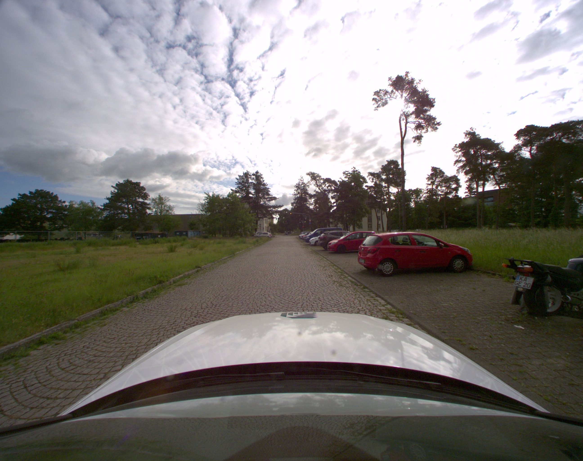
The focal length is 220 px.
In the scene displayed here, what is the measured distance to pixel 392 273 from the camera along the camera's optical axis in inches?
300

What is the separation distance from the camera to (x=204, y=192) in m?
48.1

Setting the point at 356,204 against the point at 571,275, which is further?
the point at 356,204

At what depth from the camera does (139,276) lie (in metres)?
6.69

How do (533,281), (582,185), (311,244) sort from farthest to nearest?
(582,185) → (311,244) → (533,281)

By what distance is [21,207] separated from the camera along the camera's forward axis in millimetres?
63520

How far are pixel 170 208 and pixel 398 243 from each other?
79.8 meters

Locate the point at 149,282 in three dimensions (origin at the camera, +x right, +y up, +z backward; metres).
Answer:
(-4.38, -1.56, -6.51)

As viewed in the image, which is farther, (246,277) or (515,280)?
(246,277)

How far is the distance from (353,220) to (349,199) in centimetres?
1395

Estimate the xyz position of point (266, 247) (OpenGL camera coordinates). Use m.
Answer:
(-3.05, -1.86, -23.19)

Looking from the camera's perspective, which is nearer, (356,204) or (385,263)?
(385,263)

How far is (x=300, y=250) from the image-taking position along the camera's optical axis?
698 inches

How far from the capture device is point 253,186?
219ft

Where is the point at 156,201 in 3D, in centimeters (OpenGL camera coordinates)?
(-4708, 914, -7376)

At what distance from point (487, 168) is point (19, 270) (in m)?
63.7

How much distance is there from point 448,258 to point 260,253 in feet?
38.4

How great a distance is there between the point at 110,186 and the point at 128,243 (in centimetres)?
5693

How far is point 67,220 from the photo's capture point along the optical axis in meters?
68.3

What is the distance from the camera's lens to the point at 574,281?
3673 millimetres

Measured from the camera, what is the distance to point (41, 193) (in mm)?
70101

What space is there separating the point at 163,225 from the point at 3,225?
144 ft

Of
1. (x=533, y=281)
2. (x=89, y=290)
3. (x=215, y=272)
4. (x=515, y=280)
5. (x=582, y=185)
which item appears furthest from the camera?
(x=582, y=185)
